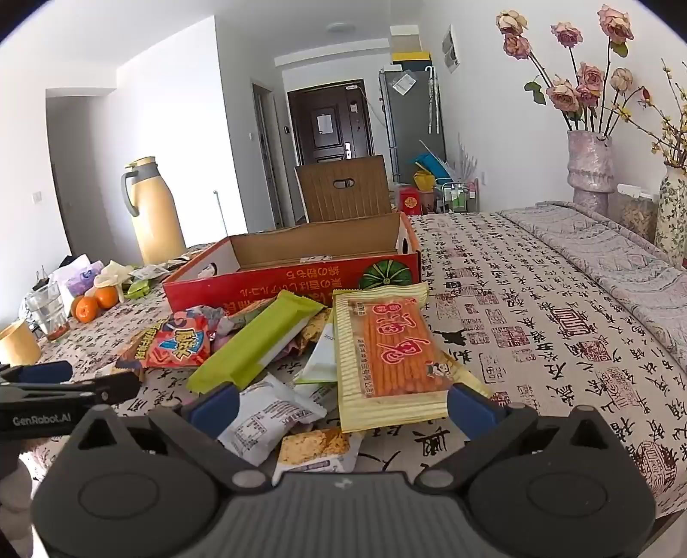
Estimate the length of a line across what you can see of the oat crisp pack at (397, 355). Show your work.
True size ≈ 7.3 cm
Edge pixels: (336, 362), (441, 351)
Apparent size = sqrt((441 - 336)^2 + (362 - 351)^2) = 106 px
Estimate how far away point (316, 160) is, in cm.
448.3
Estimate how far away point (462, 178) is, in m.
2.285
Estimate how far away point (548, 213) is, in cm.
65.2
